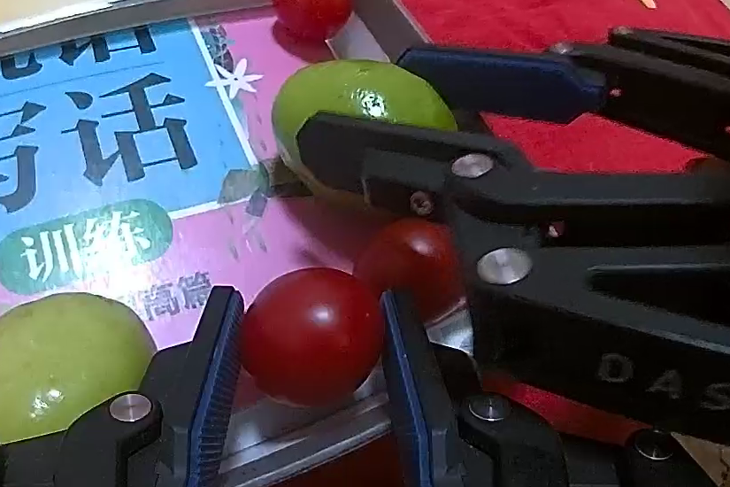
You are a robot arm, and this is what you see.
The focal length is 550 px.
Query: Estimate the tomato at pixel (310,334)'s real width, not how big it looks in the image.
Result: 3.0cm
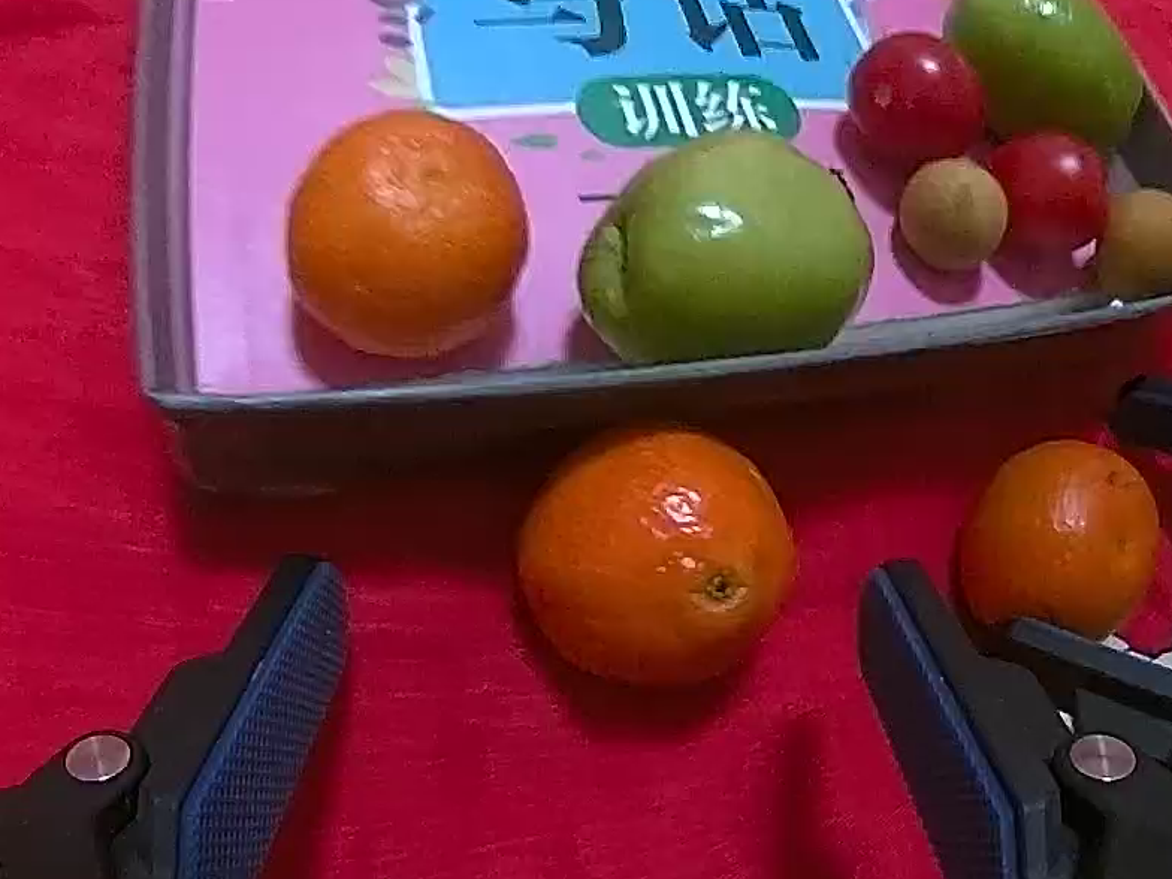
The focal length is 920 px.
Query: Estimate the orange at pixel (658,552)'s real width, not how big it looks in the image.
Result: 3.8cm
